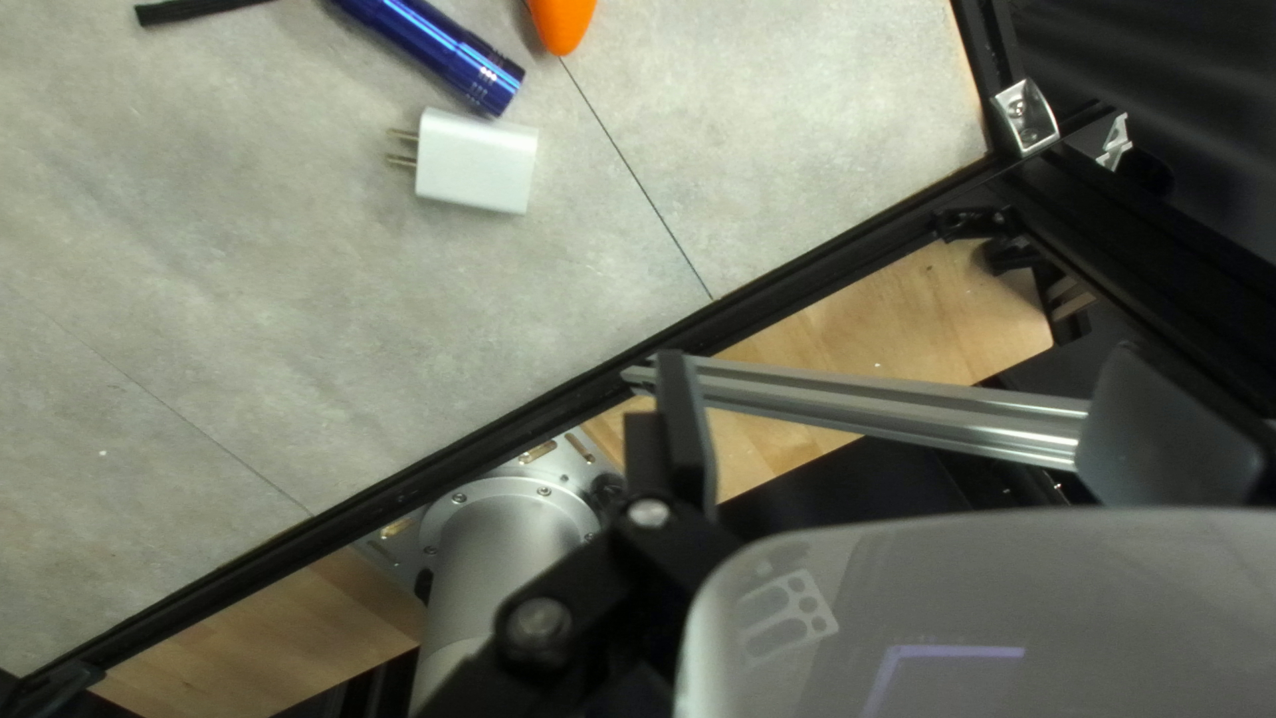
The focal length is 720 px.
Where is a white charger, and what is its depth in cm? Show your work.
Pixel: (472, 163)
Endpoints: (452, 201), (467, 117)
Apparent span = √((467 - 452)² + (201 - 117)²) = 85 px
True span ≈ 3.9 cm
Distance = focal length × true span / apparent span = 720 × 3.9 / 85 = 33.0 cm
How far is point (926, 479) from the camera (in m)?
0.560
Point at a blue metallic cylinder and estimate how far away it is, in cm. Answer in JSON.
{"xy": [436, 53], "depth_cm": 30.4}
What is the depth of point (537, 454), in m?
0.471
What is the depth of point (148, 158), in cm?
33.8
